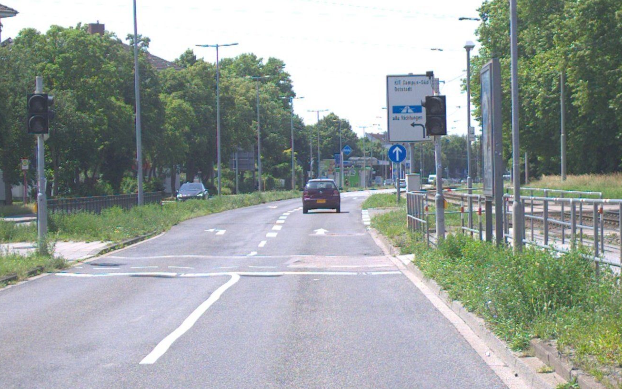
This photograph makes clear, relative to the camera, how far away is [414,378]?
39.7 feet

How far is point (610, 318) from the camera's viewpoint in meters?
12.8

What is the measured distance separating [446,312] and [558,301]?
4.21m

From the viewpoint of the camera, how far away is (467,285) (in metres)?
19.4

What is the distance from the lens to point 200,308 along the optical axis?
1863 cm

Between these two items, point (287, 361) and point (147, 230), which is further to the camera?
point (147, 230)

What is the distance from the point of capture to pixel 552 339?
12561 mm

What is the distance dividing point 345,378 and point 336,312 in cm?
584

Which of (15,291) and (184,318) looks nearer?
(184,318)

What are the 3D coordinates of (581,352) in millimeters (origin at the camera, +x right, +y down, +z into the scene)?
(1921, 1112, 11550)

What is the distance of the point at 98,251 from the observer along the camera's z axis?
3241cm

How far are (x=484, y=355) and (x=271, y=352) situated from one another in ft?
5.93

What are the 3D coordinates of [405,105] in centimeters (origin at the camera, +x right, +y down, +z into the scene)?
(293, -275, 5079)

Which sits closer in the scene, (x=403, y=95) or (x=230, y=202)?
(x=403, y=95)

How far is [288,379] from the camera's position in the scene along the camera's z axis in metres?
12.0

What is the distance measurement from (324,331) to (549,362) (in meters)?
4.11

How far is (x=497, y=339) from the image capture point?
48.4 ft

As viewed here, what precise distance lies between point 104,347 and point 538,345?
4058mm

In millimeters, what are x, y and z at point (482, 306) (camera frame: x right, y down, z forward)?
(1762, 1141, 16745)

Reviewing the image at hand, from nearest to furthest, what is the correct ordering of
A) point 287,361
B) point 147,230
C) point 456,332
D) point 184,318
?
point 287,361
point 456,332
point 184,318
point 147,230

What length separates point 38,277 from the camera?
2431 centimetres

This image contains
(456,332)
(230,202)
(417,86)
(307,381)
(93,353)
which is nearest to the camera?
(307,381)

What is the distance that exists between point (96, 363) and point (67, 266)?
13.6 meters
